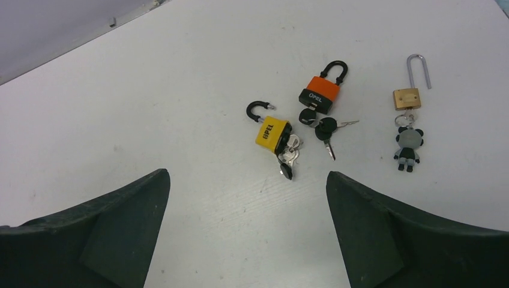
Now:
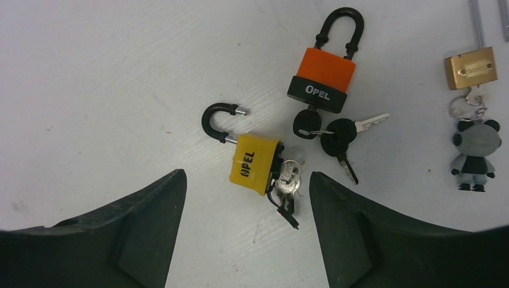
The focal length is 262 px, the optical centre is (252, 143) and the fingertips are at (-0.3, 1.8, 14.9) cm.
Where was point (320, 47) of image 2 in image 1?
[322, 77]
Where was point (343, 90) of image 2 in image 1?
[331, 99]
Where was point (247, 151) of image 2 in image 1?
[269, 124]
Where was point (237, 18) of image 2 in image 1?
[279, 59]
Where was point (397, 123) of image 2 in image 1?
[363, 126]
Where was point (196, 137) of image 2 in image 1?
[241, 118]
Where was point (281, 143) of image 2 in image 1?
[289, 122]
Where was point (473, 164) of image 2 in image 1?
[406, 152]
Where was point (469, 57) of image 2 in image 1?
[404, 92]
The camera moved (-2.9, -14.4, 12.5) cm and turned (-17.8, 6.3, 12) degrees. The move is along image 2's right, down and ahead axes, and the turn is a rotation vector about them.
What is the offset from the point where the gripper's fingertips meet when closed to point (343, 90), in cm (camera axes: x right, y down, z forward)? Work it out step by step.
Match in image 1: (331, 99)
Lens distortion: small
Without the rotation = (331, 99) rotated by (17.8, -6.3, -12) degrees = (287, -4)
Disparity in y = -4 - 90 = -94 px
Pixels from centre = -4 - 143 = -147 px
Depth = (focal length * move down - pixels from centre * move ahead) / disparity = (262 * (-14.4) - (-147) * 12.5) / (-94) = (-3772.8 - (-1837.5)) / (-94) = -1935.3 / (-94) = 20.6 cm
Right of the camera = (x - centre x) * depth / focal length = (343 - 252) * 20.6 / 262 = 7.2 cm
Down from the camera = (y - centre y) * depth / focal length = (90 - 143) * 20.6 / 262 = -4.2 cm
From the fingertips = (right, down, depth) - fingertips = (7.2, -4.2, 20.6) - (-0.3, 1.8, 14.9) = (7.5, -6.0, 5.7) cm
Is that point where the fingertips would close? no
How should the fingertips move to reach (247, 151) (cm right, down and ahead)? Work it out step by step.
Match in image 1: (269, 124)
Lens distortion: small
Without the rotation = (269, 124) rotated by (17.8, -6.3, -12) degrees = (227, 38)
Disparity in y = 38 - 151 = -113 px
Pixels from centre = 38 - 143 = -105 px
Depth = (focal length * move down - pixels from centre * move ahead) / disparity = (262 * (-14.4) - (-105) * 12.5) / (-113) = (-3772.8 - (-1312.5)) / (-113) = -2460.3 / (-113) = 21.8 cm
Right of the camera = (x - centre x) * depth / focal length = (247 - 252) * 21.8 / 262 = -0.4 cm
Down from the camera = (y - centre y) * depth / focal length = (151 - 143) * 21.8 / 262 = 0.7 cm
From the fingertips = (right, down, depth) - fingertips = (-0.4, 0.7, 21.8) - (-0.3, 1.8, 14.9) = (-0.1, -1.1, 6.9) cm
Is that point where the fingertips would close? no
